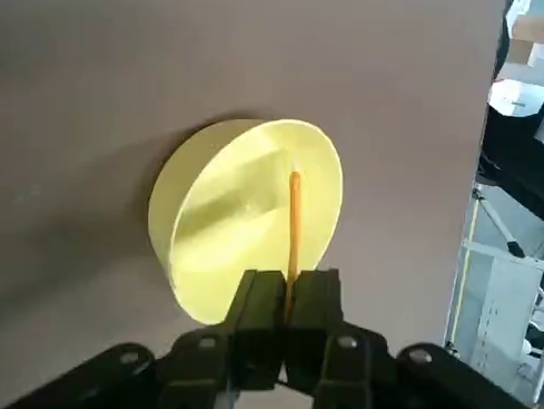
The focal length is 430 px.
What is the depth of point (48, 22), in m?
0.17
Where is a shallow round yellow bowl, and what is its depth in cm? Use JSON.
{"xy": [221, 222], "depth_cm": 26.6}
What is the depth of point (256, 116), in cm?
26.4
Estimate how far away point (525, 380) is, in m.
2.67
